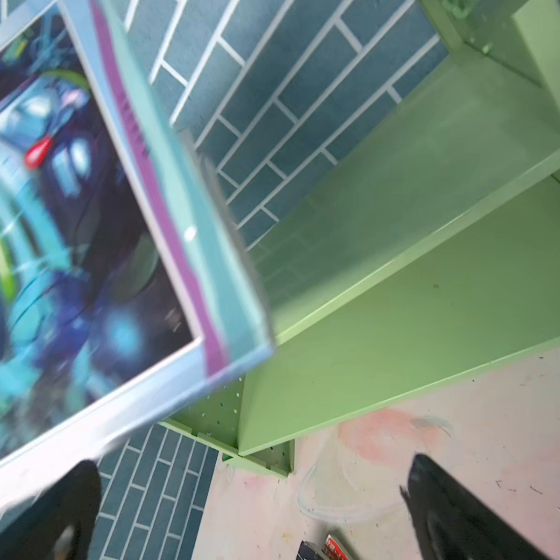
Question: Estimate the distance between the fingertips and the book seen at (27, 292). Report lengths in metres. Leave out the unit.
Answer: 0.12

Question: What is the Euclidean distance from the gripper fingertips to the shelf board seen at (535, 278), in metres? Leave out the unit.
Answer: 0.33

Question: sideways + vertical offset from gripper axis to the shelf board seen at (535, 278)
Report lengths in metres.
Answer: 0.26 to the right, then 0.03 down

